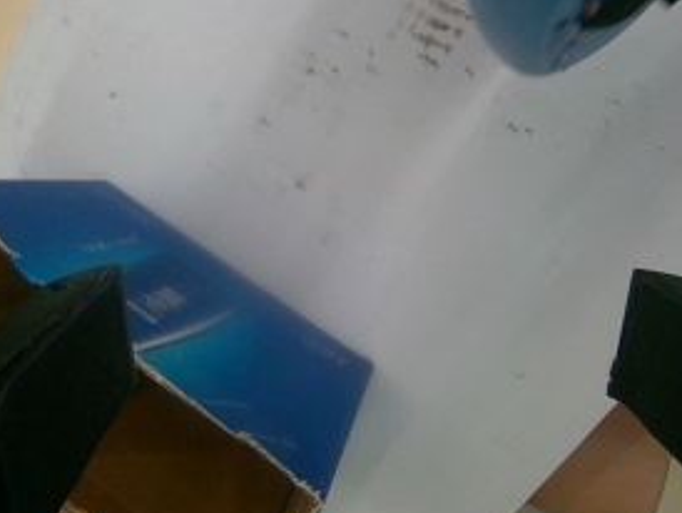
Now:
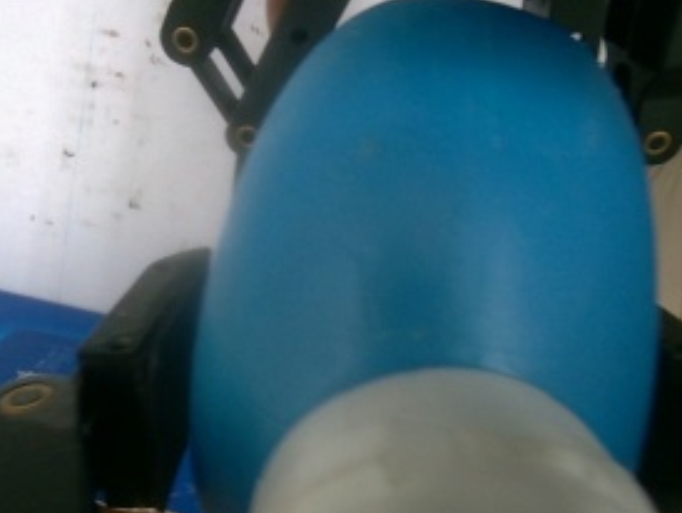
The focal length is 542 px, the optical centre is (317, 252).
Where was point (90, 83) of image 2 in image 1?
[308, 69]
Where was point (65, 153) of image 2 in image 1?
[262, 119]
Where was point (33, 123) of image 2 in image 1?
[246, 85]
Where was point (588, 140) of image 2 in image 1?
out of view
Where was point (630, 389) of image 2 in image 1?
out of view
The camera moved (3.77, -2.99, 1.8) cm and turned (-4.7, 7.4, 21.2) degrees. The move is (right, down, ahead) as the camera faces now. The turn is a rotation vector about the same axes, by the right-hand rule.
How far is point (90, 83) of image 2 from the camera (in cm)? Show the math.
Same point in image 1: (308, 69)
Lens distortion: small
With the camera's turn undone = (308, 69) rotated by (4.7, -7.4, -21.2) degrees = (160, 45)
Parallax in x = 160 − 90 = 70 px
Pixels from centre = 160 − 317 = -157 px
Depth = (focal length × move right − pixels from centre × move ahead) ÷ parallax = (542 × 3.77 − (-157) × 1.8) ÷ 70 = (2043.34 − (-282.6)) ÷ 70 = 2325.94 ÷ 70 = 33.2 cm
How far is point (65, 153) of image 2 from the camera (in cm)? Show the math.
Same point in image 1: (262, 119)
Lens distortion: small
With the camera's turn undone = (262, 119) rotated by (4.7, -7.4, -21.2) degrees = (134, 111)
Parallax in x = 134 − 65 = 69 px
Pixels from centre = 134 − 317 = -183 px
Depth = (focal length × move right − pixels from centre × move ahead) ÷ parallax = (542 × 3.77 − (-183) × 1.8) ÷ 69 = (2043.34 − (-329.4)) ÷ 69 = 2372.74 ÷ 69 = 34.4 cm
